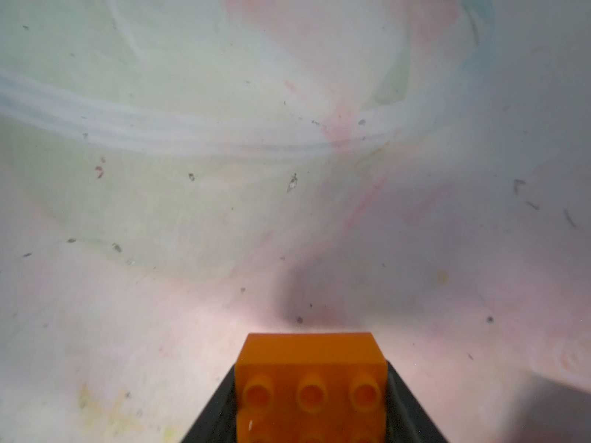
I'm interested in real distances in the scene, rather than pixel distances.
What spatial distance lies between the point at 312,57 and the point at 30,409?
8.51 inches

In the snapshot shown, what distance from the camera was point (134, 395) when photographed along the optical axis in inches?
5.05

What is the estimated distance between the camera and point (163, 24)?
0.391 ft

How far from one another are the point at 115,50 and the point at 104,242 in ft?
0.28

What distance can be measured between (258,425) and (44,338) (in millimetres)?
132

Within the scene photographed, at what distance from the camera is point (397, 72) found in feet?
0.38

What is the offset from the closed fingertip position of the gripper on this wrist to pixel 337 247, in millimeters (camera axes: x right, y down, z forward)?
(17, -41, 28)

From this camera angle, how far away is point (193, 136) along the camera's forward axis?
0.398 ft

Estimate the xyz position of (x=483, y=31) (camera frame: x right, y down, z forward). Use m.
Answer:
(0.087, -0.082, 0.115)

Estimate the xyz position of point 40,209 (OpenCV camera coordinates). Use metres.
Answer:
(-0.123, -0.005, 0.125)

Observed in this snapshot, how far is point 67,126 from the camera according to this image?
0.12m

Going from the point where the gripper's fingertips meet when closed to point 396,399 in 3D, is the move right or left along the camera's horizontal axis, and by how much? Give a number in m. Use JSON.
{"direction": "right", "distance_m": 0.021}

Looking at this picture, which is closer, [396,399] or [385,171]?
[396,399]

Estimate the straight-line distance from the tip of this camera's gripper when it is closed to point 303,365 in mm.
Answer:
34

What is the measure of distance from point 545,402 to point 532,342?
0.03 m

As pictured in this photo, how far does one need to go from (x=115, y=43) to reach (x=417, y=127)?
0.477 ft

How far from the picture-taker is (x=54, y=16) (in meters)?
0.12

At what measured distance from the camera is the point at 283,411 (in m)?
0.07

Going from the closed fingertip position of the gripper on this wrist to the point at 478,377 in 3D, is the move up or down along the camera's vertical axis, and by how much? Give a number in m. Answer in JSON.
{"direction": "down", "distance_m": 0.021}

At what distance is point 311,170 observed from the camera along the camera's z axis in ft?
0.39

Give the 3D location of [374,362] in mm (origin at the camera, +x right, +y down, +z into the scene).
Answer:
(22, 36, 67)

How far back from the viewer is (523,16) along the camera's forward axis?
11.4 cm

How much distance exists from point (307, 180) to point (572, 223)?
0.433 feet

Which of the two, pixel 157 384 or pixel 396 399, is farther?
pixel 157 384

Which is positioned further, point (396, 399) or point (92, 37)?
point (92, 37)
